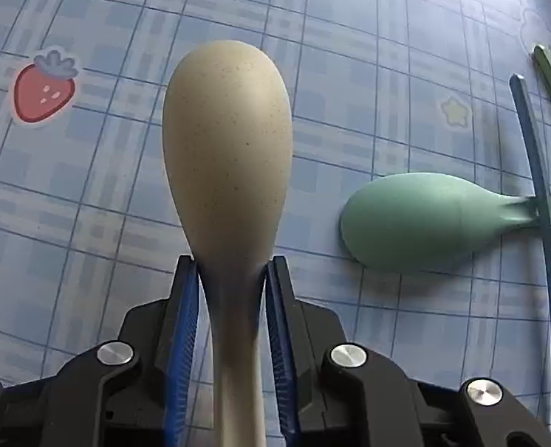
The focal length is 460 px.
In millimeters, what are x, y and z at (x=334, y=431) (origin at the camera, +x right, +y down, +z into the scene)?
(11, 36, 73)

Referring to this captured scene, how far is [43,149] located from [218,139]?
2.89 inches

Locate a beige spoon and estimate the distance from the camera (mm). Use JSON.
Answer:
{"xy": [227, 141], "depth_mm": 110}

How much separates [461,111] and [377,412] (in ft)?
0.524

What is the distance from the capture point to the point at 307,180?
16.5 centimetres

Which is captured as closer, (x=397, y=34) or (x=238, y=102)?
(x=238, y=102)

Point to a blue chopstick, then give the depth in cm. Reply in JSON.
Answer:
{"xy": [540, 193], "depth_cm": 18.4}

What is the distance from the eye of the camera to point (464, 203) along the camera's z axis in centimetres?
16.1

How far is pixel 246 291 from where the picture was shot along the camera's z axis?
0.394 ft

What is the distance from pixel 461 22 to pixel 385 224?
0.126 metres

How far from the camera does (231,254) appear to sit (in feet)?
0.386

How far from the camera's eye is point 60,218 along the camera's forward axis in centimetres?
14.0

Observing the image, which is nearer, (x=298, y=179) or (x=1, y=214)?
(x=1, y=214)

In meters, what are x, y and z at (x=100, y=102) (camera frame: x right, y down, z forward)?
(-0.063, -0.043, 0.150)

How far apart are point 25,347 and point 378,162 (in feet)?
0.474

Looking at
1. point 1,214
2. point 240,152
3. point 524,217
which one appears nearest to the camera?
point 240,152

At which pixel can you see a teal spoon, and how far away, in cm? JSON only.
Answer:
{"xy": [425, 223], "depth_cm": 15.7}

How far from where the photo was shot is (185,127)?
11.2 cm

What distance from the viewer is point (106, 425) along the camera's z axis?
68mm

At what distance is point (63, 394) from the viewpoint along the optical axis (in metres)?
0.068
